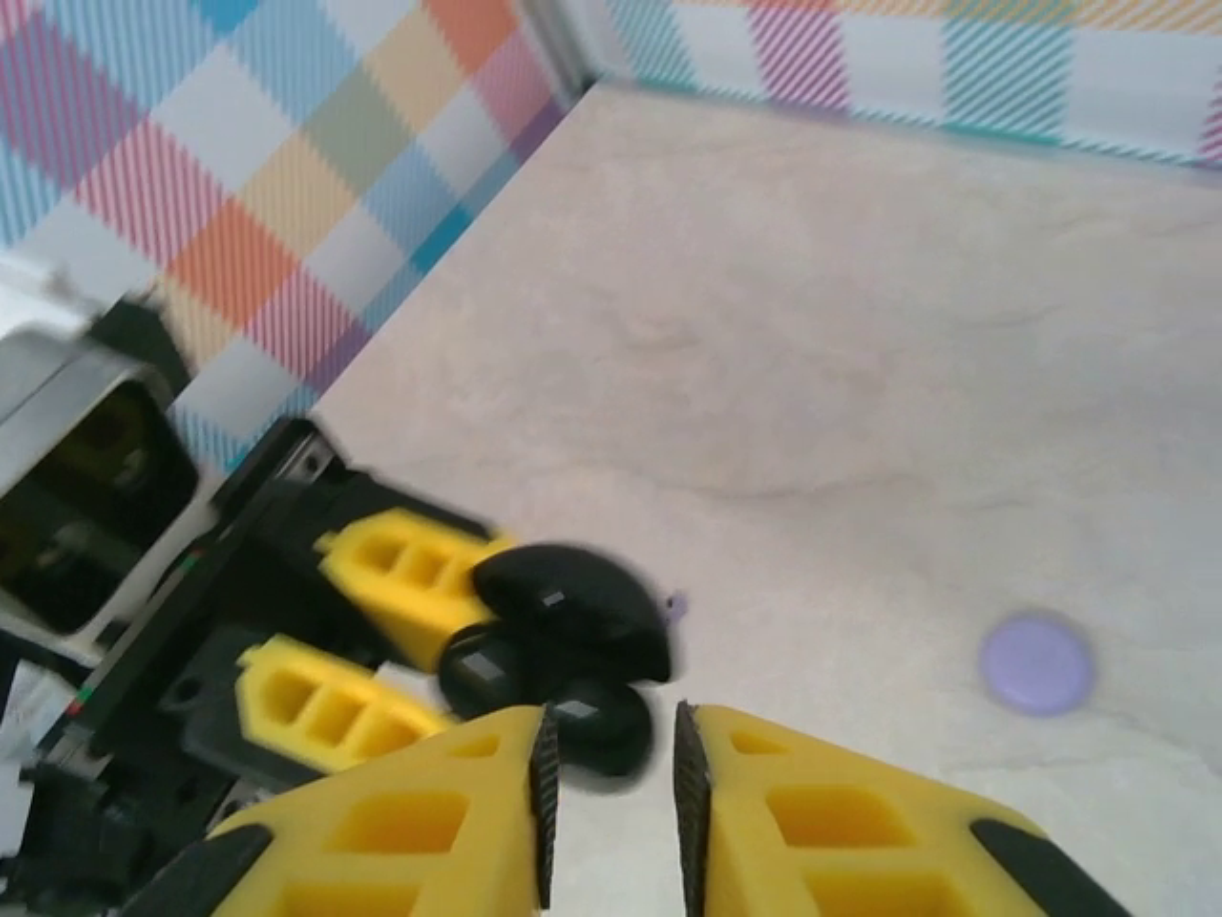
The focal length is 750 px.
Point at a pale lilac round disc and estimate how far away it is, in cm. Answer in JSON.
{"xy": [1037, 663], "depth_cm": 38.3}
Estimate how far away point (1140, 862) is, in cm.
33.6
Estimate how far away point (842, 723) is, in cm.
41.2
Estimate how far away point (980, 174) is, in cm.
55.8
